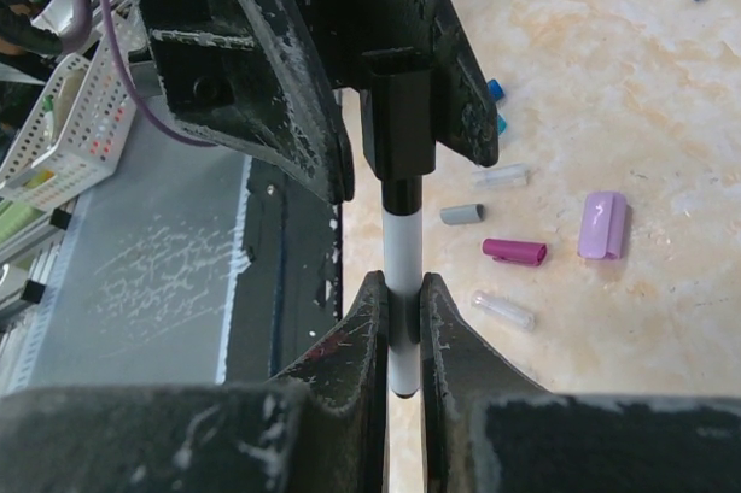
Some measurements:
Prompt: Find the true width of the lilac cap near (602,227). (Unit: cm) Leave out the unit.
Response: 2.3

